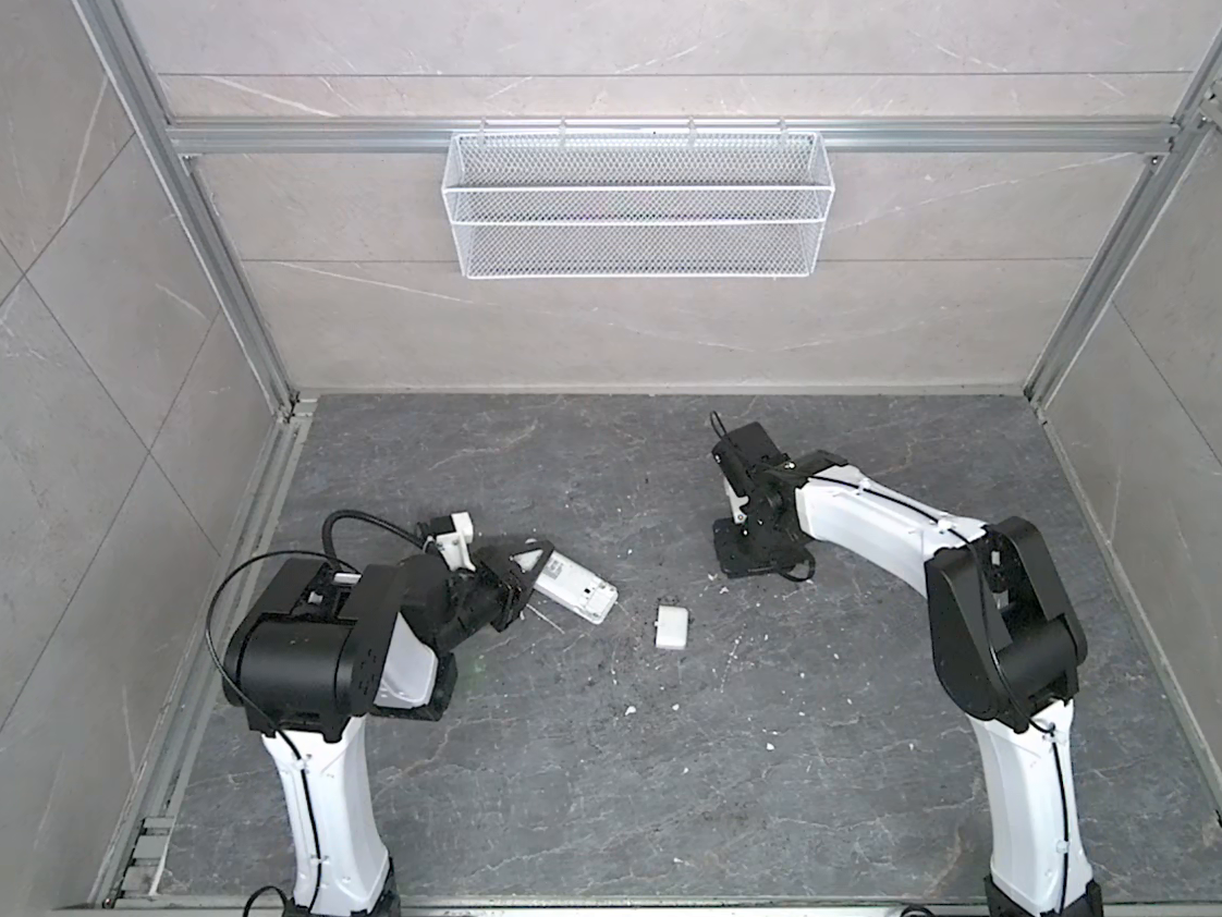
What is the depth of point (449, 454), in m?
1.160
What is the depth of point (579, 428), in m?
1.186
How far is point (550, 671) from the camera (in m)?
0.942
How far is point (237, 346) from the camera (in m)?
1.146
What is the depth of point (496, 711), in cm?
91.3
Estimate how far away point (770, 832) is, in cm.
83.0
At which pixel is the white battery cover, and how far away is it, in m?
(670, 630), 0.970 m
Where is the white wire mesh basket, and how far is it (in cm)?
(601, 217), 95.5 cm
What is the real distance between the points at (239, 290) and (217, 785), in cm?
63.5
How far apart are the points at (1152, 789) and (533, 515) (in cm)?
78.4
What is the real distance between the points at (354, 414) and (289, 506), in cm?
18.2
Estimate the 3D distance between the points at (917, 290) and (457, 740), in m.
0.848
